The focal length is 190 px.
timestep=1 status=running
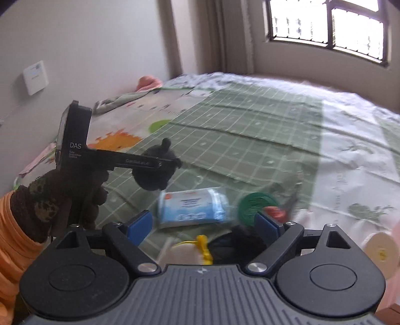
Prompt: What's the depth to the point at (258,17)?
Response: Around 141.8 cm

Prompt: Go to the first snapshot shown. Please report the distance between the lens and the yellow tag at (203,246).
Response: Around 23.5 cm

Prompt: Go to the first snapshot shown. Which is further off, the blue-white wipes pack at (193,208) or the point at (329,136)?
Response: The point at (329,136)

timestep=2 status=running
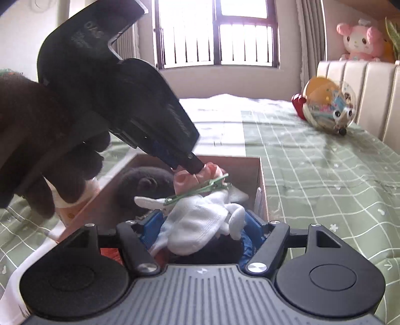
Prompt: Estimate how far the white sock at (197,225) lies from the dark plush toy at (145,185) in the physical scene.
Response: Around 11.6 cm

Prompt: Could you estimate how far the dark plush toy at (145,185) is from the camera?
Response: Around 20.7 cm

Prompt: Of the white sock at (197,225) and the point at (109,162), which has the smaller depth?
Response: The white sock at (197,225)

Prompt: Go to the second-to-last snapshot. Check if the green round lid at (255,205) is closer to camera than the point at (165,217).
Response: Yep

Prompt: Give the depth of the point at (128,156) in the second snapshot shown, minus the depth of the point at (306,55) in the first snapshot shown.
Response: -98.4 cm

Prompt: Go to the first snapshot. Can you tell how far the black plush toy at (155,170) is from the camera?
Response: Around 28.7 cm

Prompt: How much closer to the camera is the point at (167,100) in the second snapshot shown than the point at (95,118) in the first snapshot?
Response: 79.9 cm

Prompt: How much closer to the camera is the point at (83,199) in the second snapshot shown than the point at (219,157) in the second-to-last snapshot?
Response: 29.9 cm

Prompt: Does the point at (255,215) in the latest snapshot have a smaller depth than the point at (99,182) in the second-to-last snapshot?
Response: Yep

